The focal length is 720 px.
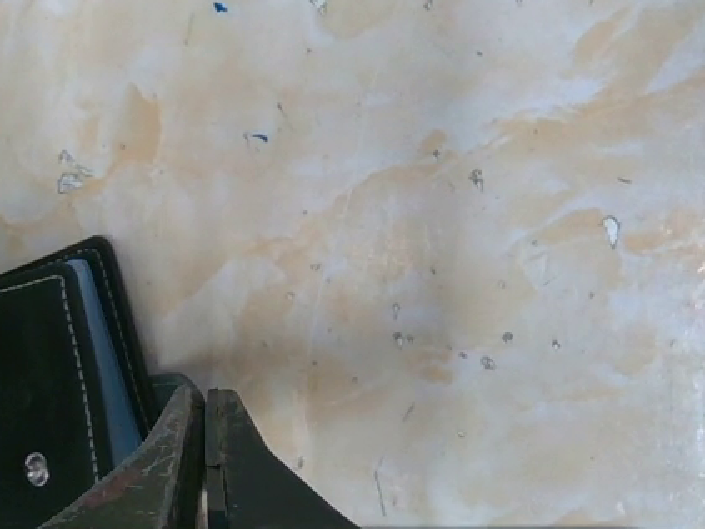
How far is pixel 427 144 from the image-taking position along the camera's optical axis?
0.174m

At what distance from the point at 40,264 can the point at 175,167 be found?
4.5cm

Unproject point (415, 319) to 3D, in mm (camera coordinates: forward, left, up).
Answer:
(178, -14, -13)

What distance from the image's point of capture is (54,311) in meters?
0.173

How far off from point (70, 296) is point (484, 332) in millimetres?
101

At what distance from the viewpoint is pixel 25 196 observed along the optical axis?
0.200 m

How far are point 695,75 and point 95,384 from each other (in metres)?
0.149

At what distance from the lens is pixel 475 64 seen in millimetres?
170

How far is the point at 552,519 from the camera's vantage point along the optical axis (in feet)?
0.576

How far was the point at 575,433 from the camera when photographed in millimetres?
172

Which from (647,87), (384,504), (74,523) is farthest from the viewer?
(384,504)

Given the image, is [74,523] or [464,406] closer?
[74,523]

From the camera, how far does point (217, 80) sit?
0.184m

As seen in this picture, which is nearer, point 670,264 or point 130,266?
point 670,264

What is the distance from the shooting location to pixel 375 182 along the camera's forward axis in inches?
7.00

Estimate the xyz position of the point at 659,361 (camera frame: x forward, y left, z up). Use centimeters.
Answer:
(16.8, -6.5, -2.1)

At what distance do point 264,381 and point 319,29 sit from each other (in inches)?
3.51

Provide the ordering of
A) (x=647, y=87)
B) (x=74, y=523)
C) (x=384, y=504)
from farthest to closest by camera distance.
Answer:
(x=384, y=504), (x=647, y=87), (x=74, y=523)

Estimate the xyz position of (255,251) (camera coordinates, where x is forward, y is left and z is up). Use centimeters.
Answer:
(18.6, 2.5, 0.3)

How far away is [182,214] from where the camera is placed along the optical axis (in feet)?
0.623

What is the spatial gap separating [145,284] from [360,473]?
7.7cm

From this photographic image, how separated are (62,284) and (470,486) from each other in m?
0.112

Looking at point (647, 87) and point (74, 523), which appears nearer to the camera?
point (74, 523)
